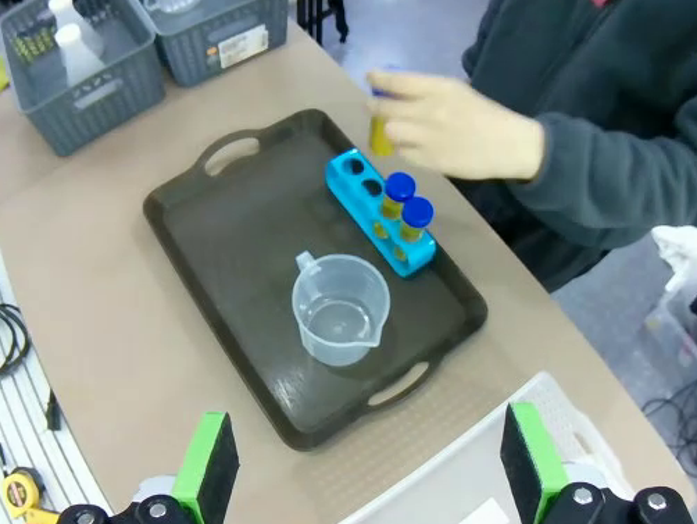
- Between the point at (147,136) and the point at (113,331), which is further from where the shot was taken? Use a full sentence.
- Of the point at (113,331) and the point at (147,136), the camera is farther from the point at (147,136).
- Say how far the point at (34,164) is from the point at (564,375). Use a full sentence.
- A straight line from the point at (34,164) to the point at (564,375) would be 83.1 cm long.
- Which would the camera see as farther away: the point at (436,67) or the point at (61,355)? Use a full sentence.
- Between the point at (436,67) and the point at (61,355), the one lying at greater depth is the point at (436,67).
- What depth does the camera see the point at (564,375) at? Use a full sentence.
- By my estimate, the point at (564,375) is 58.2 cm from the camera.
